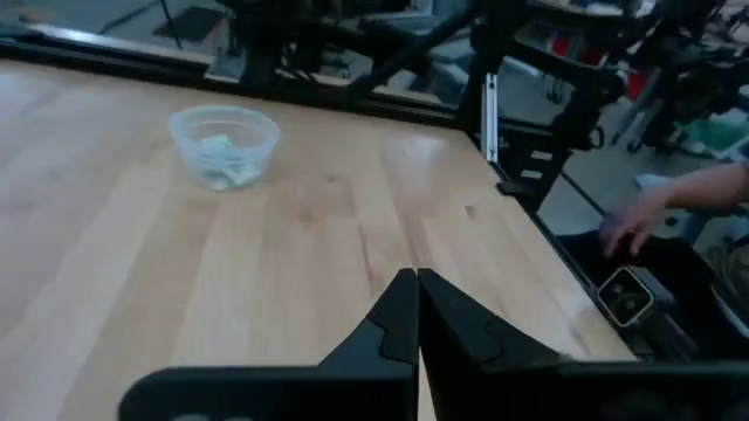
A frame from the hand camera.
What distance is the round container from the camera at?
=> 37.8 cm
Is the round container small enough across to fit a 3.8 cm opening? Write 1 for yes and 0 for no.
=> 0
